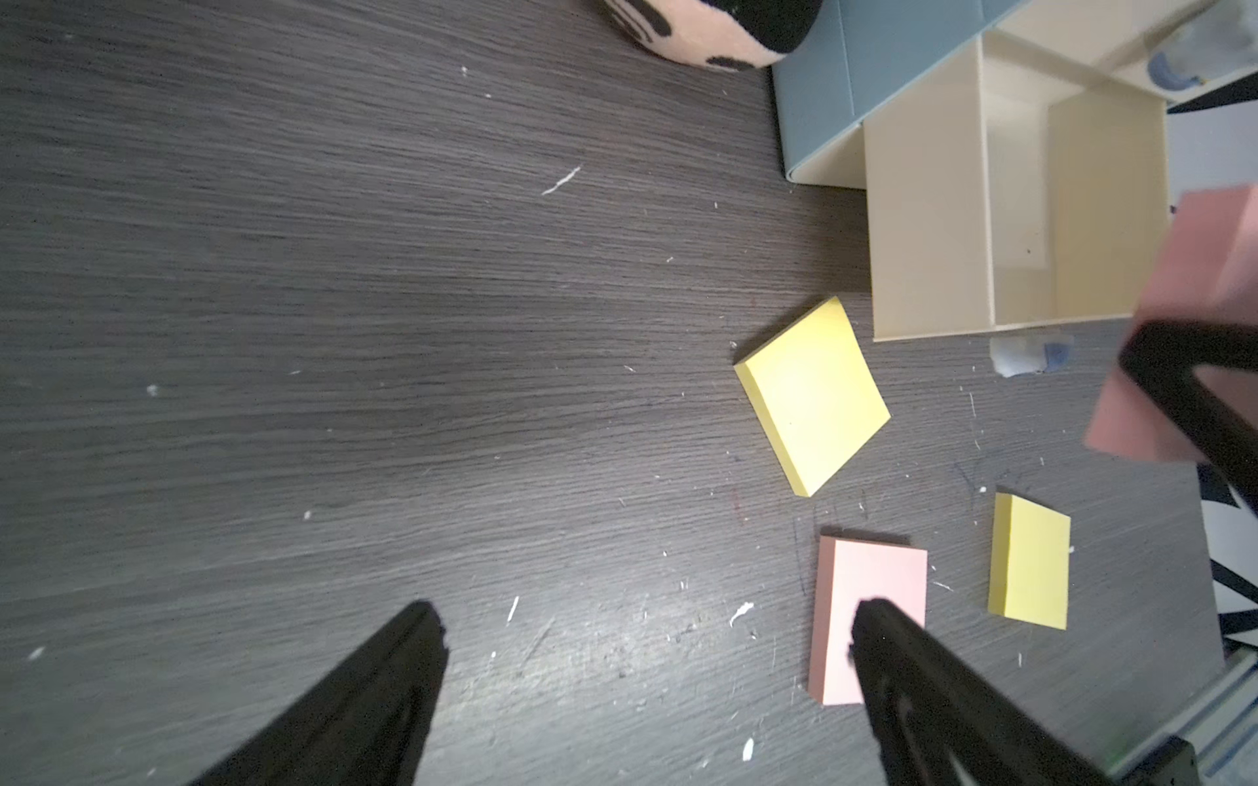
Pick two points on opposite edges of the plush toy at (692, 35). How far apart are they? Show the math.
Actual size ≈ 7.8 cm
Edges: (630, 35), (804, 35)
Apparent size = 804 - 630 = 174 px
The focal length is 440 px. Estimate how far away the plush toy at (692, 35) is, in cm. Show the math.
Distance from the camera = focal length * actual size / apparent size = 440 * 7.8 / 174 = 19.7 cm
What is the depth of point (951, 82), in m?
0.170
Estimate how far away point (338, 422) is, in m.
0.157
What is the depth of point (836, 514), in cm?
25.2
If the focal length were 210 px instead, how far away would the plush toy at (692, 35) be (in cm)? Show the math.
Distance from the camera = focal length * actual size / apparent size = 210 * 7.8 / 174 = 9.4 cm
